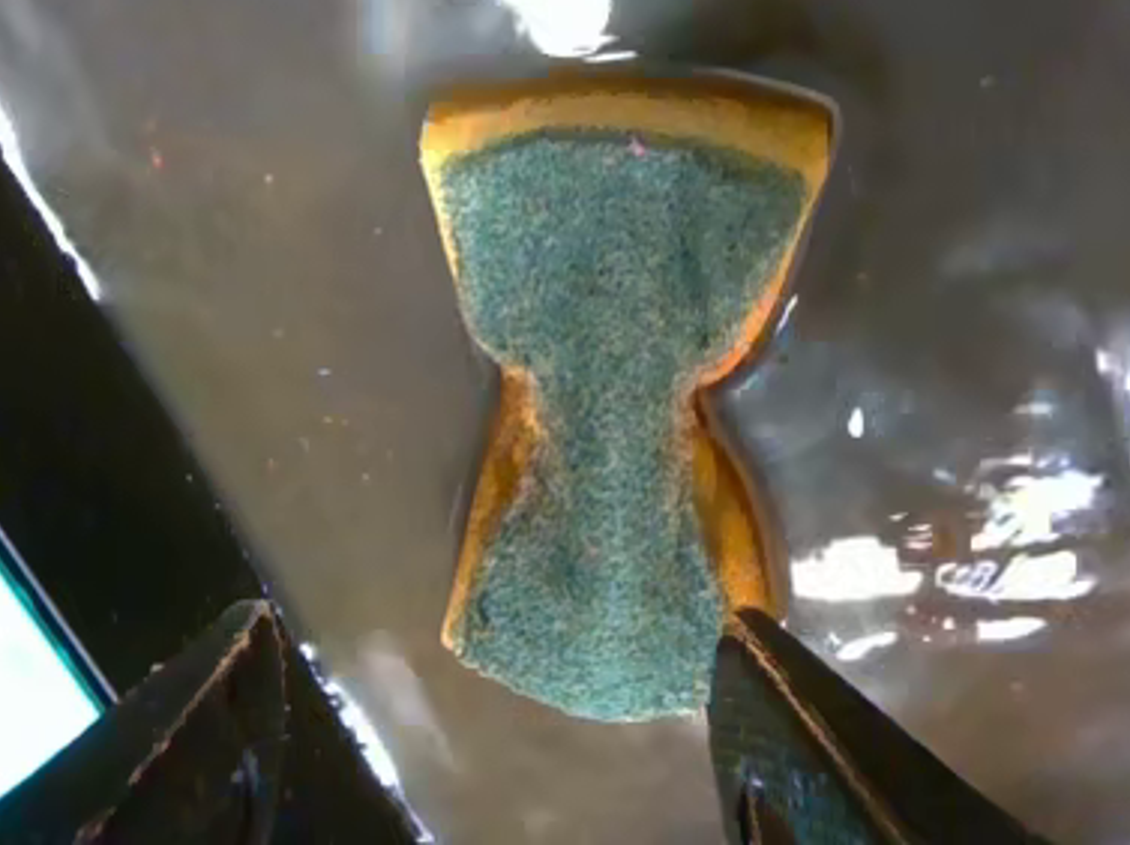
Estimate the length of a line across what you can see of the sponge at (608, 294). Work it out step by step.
Physical span ≈ 9.7 cm
Endpoints: (559, 707), (635, 67)
Span in the image = √((635 − 559)² + (707 − 67)²) = 644 px
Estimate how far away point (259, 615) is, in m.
0.09
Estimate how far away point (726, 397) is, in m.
0.16
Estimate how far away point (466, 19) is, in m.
0.14
